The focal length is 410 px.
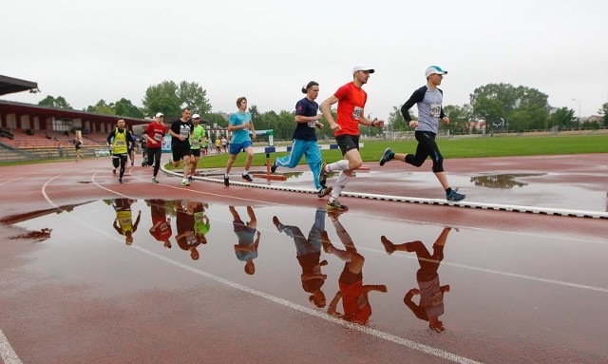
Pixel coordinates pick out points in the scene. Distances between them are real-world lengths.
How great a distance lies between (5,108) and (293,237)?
55346 mm

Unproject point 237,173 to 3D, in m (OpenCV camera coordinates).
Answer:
(-2.56, -0.33, 15.83)

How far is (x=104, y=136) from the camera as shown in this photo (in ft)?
223

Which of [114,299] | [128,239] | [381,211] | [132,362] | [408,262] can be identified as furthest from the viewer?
[381,211]

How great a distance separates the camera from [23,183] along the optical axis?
14.5 metres

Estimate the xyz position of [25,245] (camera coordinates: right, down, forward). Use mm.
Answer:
(-3578, 817, 5316)

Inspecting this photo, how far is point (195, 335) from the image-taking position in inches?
109

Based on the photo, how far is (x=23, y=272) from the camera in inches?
167

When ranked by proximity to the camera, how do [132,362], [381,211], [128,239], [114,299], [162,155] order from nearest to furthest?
[132,362], [114,299], [128,239], [381,211], [162,155]

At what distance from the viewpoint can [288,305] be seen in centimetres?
322

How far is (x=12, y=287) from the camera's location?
12.5 ft

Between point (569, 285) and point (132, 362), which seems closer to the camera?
point (132, 362)

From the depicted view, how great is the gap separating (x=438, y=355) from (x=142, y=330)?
77.3 inches

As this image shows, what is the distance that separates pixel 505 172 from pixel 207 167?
13024 mm

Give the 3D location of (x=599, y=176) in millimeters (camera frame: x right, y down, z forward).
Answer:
(8276, -159, 11586)

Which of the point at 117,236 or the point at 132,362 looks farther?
the point at 117,236

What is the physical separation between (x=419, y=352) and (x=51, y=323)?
8.53 ft

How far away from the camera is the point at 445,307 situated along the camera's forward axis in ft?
10.2

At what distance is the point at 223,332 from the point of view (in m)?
2.81

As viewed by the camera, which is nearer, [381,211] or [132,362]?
[132,362]

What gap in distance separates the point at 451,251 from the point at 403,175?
9.24m

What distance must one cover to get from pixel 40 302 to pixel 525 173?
13331 mm

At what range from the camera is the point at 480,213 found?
21.6 feet
